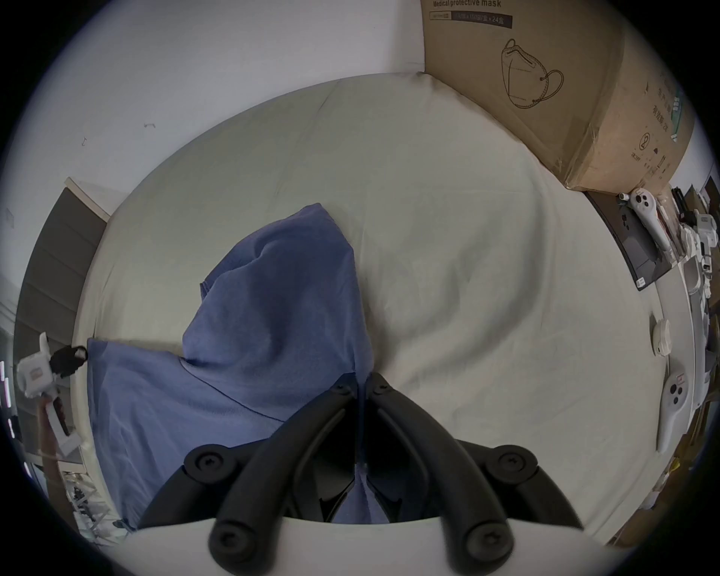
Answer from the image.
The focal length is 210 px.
Input: The blue fabric at (272, 303) is less than 300 millimetres from camera, true? Write 1 for yes and 0 for no.
Output: 1
Input: How long would a straight line from the blue fabric at (272, 303) to the point at (527, 155) be?
Output: Approx. 363 millimetres.
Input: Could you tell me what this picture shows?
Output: A black gripper is holding a piece of blue fabric over a pale, cloth-covered surface, with a cardboard box and assorted items around the edges.
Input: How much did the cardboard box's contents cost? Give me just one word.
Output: Unknown
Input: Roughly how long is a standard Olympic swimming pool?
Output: An Olympic swimming pool is 50 metres long.
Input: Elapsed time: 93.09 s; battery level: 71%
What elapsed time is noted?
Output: 93.09 s
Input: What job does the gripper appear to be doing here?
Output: It seems to be folding or moving a piece of blue cloth.
